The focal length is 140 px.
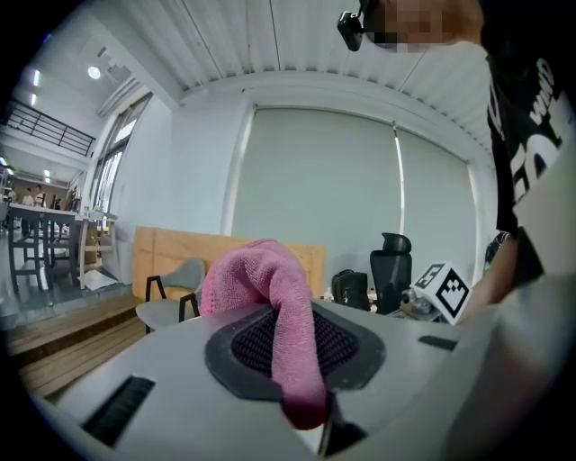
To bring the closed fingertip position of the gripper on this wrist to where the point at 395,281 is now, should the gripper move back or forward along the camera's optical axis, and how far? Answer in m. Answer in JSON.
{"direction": "forward", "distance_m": 0.708}

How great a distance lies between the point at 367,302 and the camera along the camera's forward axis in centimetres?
102.3

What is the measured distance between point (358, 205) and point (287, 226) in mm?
714

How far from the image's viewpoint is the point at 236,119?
3.793 ft

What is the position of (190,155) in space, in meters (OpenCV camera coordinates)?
(-1.081, -0.826, 1.174)

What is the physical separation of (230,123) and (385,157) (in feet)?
5.636

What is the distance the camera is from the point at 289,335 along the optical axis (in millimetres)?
76

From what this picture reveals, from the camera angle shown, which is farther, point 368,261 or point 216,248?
point 368,261

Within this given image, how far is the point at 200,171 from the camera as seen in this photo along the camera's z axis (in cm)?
115.3

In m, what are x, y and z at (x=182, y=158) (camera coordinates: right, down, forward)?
(-1.200, -0.807, 1.180)

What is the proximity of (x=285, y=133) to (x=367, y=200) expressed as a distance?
1107mm

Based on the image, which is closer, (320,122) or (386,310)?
(386,310)

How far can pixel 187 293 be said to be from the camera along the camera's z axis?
953mm

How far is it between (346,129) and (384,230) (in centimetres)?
118.3

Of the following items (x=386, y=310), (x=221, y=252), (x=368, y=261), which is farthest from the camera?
(x=368, y=261)

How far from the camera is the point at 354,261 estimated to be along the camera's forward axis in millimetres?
1206

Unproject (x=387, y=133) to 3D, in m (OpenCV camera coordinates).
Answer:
(1.177, -1.171, 1.212)

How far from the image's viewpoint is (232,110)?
116.7 centimetres

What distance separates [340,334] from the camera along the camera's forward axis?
0.064 metres

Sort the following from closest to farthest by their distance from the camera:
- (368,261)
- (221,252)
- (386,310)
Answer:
(386,310) → (221,252) → (368,261)

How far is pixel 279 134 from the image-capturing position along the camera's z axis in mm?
1290

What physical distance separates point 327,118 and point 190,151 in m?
1.581

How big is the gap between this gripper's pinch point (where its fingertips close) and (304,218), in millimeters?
1146

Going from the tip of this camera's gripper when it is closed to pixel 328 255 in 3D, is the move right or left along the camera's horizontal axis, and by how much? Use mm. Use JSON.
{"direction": "right", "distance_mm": 349}

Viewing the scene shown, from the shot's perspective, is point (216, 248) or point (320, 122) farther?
point (320, 122)

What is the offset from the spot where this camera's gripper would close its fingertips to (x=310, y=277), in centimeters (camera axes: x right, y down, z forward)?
(15.3, 30.0, 87.2)

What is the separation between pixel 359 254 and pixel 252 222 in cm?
106.5
